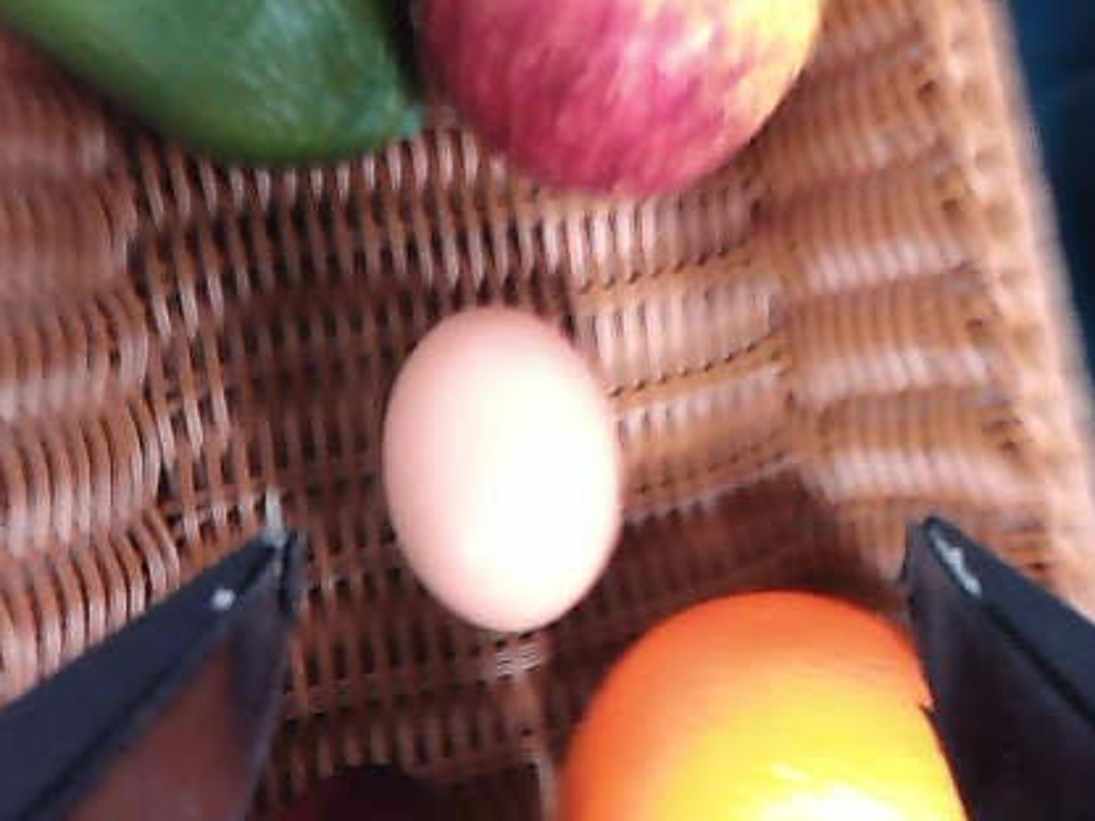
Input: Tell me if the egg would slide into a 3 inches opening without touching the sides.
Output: yes
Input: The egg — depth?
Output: 8.2 inches
